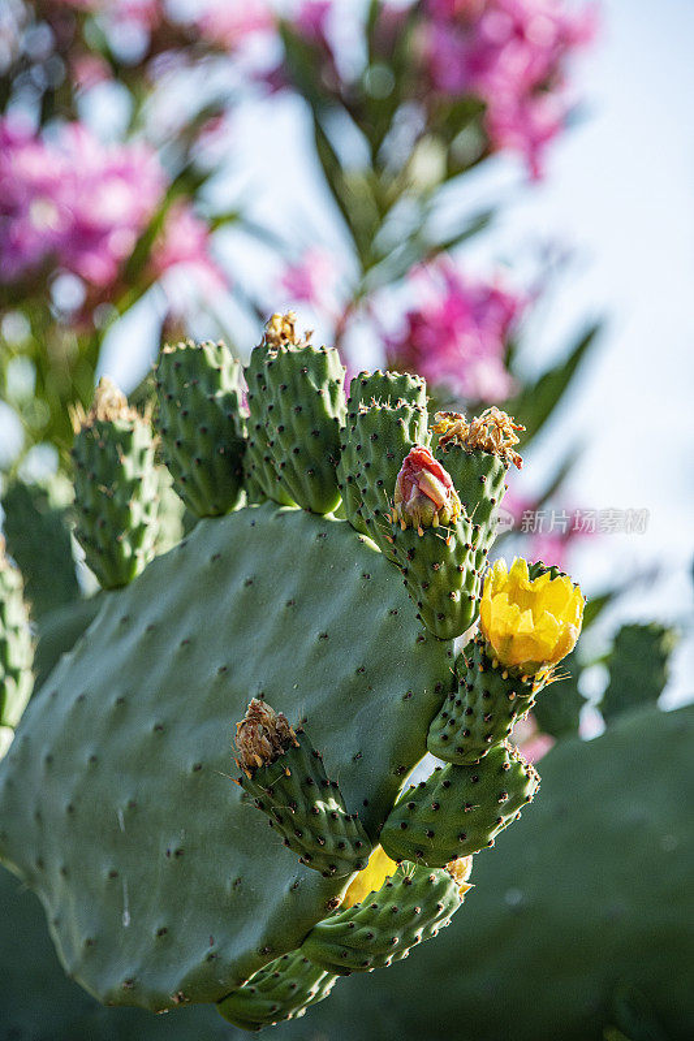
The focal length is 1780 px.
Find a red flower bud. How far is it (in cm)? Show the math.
Location: (425, 492)
Opposite edges: (416, 445), (431, 526)
Size in the image = √((431 - 416)² + (526 - 445)²) = 82 px
Physical size ≈ 2.5 cm
Distance = focal length × physical size / size in the image = 1780 × 2.5 / 82 = 54.3 cm
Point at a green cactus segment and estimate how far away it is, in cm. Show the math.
Location: (115, 489)
Opposite edges: (107, 380), (117, 586)
Size in the image = √((117 - 107)² + (586 - 380)²) = 206 px
Physical size ≈ 8.5 cm
Distance = focal length × physical size / size in the image = 1780 × 8.5 / 206 = 73.4 cm
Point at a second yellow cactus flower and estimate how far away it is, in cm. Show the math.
Location: (529, 617)
Opposite edges: (498, 561), (556, 662)
Size in the image = √((556 - 498)² + (662 - 561)²) = 116 px
Physical size ≈ 3.5 cm
Distance = focal length × physical size / size in the image = 1780 × 3.5 / 116 = 53.7 cm
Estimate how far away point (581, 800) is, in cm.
76.7
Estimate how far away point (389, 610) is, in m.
0.59
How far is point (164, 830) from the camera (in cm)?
64.4
